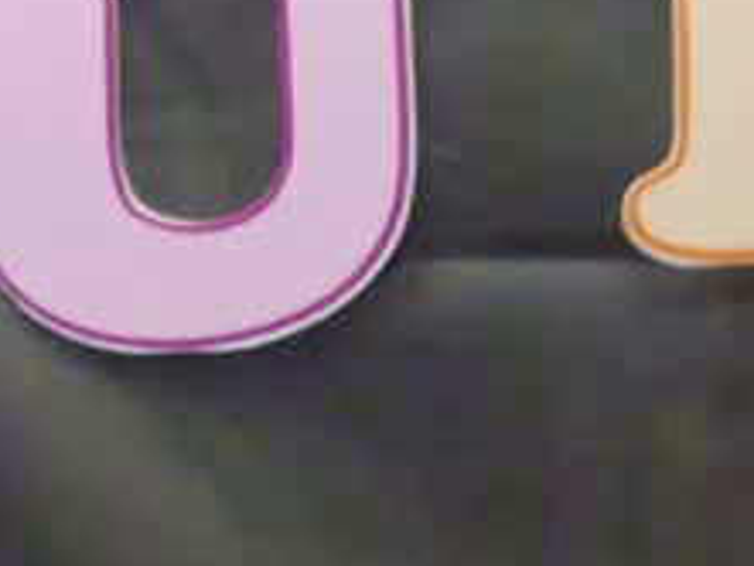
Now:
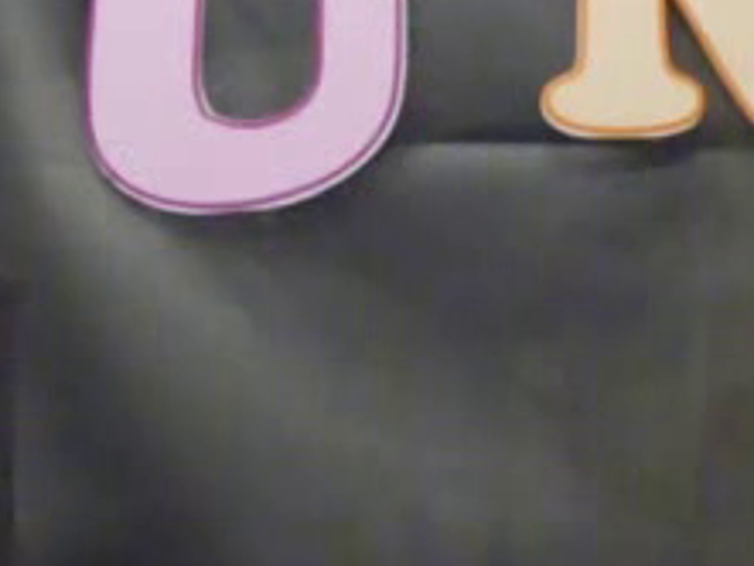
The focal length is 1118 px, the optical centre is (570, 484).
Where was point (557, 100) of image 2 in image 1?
[649, 207]
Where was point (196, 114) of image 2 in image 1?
[121, 208]
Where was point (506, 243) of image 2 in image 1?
[569, 406]
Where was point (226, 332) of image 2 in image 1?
[190, 517]
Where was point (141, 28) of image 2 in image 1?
[35, 79]
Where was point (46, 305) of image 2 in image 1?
out of view
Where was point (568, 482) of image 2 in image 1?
out of view
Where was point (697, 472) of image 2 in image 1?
out of view
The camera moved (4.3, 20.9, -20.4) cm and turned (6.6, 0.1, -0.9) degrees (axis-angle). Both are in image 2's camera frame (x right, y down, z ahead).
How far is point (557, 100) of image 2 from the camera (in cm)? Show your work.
In image 1: (649, 207)
Lens distortion: too large to triangulate
Estimated depth ≈ 72.6 cm
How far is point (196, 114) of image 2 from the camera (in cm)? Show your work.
In image 1: (121, 208)
Lens distortion: too large to triangulate
Estimated depth ≈ 75.8 cm
